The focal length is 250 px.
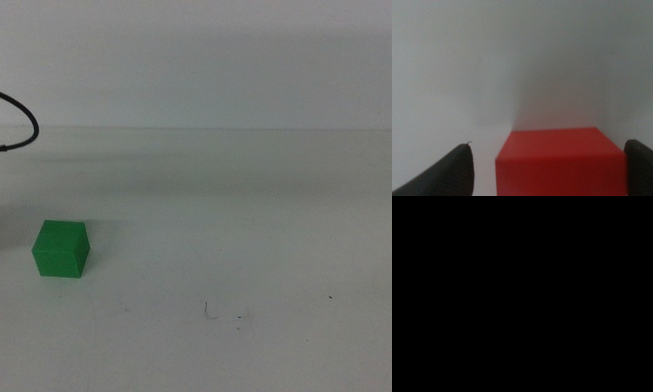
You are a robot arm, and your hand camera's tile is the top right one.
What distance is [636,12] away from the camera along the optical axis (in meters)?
0.147

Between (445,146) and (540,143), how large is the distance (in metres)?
0.067

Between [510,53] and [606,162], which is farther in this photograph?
[510,53]

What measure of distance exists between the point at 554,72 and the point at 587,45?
0.026 metres

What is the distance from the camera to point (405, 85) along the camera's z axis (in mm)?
161

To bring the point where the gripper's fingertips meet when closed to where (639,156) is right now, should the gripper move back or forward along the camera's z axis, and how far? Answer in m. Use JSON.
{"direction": "back", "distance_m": 0.021}

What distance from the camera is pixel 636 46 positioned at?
0.148 m

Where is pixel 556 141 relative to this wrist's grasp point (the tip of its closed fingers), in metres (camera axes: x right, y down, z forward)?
(0.006, -0.008, 0.010)

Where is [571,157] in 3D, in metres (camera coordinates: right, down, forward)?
(0.021, 0.026, 0.104)

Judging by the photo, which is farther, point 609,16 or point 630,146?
point 609,16

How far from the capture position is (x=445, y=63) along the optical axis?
0.519 ft

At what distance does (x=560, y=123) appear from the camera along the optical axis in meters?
0.154

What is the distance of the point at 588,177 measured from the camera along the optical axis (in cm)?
10.3

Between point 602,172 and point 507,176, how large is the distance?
4.0 centimetres

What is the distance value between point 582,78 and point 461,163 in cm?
8.7

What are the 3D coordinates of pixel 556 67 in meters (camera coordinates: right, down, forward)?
(0.021, -0.019, 0.152)

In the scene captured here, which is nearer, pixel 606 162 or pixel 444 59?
pixel 606 162

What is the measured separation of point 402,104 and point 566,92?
0.339 feet

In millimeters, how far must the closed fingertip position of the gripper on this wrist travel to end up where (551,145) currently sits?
9

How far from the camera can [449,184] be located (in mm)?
96

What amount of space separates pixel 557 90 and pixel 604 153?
0.055m

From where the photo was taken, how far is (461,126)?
159 millimetres

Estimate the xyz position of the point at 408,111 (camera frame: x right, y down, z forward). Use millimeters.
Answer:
(-72, 8, 162)

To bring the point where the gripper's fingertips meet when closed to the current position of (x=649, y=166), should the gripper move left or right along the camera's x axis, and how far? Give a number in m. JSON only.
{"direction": "right", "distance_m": 0.036}

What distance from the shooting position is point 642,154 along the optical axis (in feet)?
0.316
